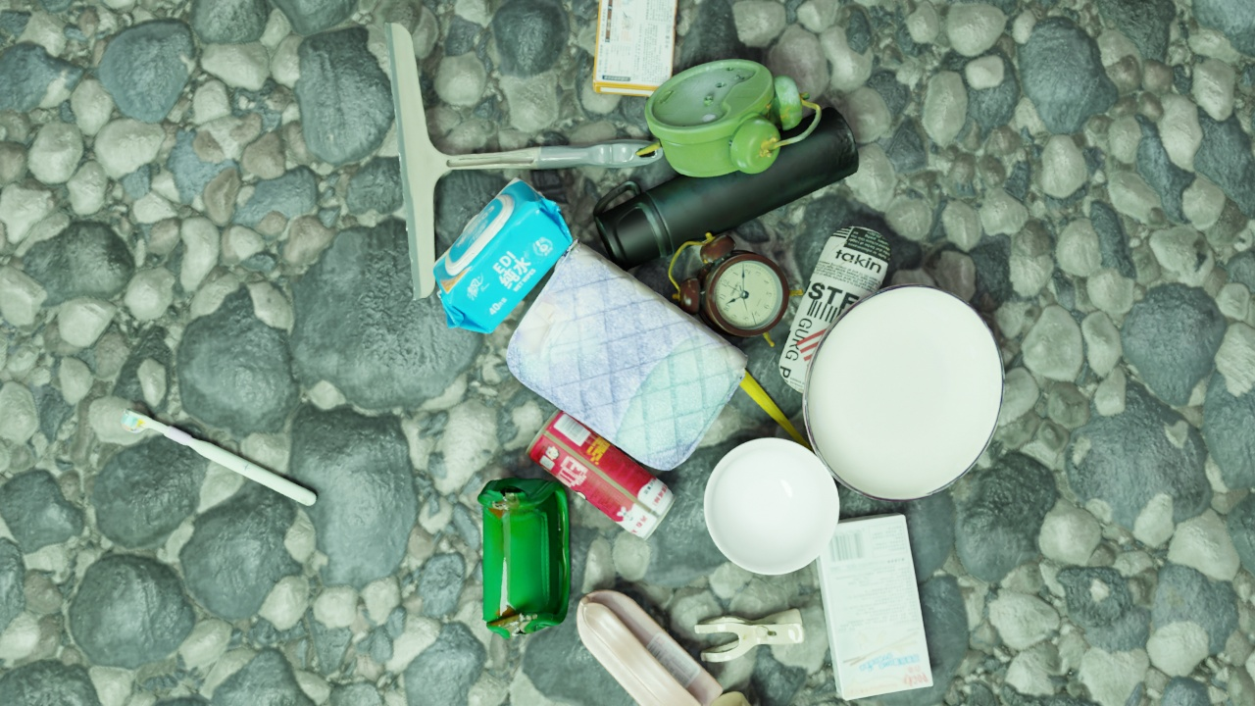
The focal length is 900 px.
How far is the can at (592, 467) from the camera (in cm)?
80.6
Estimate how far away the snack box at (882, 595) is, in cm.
82.6
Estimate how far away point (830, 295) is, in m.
0.81
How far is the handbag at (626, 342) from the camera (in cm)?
80.5
